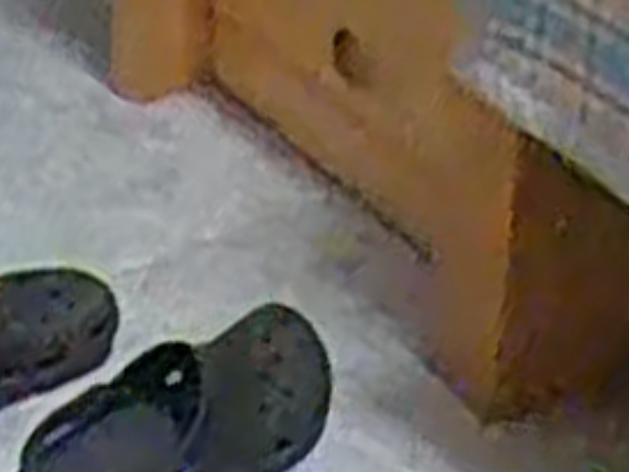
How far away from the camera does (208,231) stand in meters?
1.53

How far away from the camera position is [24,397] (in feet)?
4.45

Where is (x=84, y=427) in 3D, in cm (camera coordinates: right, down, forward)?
(-15.9, 13.2, 122.4)

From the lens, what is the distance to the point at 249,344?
129.2cm

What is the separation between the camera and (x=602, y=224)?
1.15 metres

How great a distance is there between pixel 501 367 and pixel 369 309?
7.42 inches

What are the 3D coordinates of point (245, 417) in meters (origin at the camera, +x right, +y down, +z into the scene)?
(-0.049, 0.130, 1.258)

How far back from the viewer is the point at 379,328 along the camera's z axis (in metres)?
1.47

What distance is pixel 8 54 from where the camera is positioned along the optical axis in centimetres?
174.4

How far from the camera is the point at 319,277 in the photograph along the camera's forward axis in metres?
1.51

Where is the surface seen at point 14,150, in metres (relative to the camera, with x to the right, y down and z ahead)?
(-0.272, -0.078, 1.597)

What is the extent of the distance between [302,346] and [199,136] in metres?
0.35

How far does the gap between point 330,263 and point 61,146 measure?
0.28m

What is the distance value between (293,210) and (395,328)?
15.3 centimetres

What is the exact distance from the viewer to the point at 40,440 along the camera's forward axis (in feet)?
3.98

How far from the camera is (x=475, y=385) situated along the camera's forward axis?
138.7 centimetres
